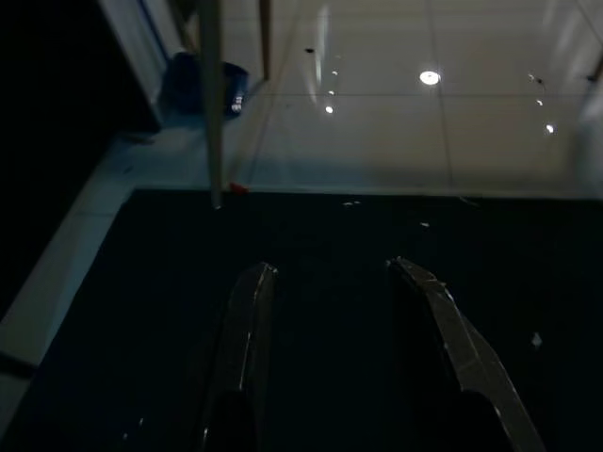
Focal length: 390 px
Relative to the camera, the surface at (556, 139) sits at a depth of 1124mm.
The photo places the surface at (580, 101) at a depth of 1211mm.
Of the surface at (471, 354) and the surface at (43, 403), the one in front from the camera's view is the surface at (471, 354).
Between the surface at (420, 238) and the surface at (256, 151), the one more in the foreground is the surface at (420, 238).
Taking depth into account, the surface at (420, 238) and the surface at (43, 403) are 933mm apart.
